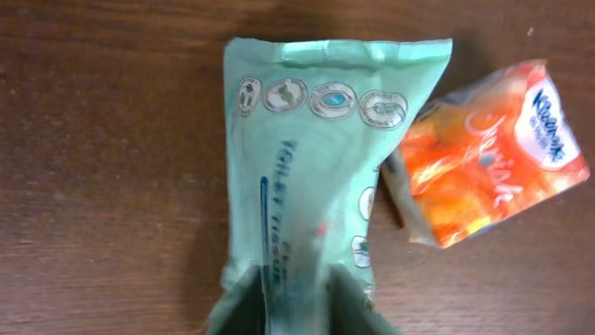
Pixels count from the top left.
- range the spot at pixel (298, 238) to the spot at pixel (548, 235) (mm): 146
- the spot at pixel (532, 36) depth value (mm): 161
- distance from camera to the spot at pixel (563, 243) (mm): 165
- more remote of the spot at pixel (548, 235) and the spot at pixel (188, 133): spot at pixel (548, 235)
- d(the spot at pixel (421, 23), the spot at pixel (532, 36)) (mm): 59
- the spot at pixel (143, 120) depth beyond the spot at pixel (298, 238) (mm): 47
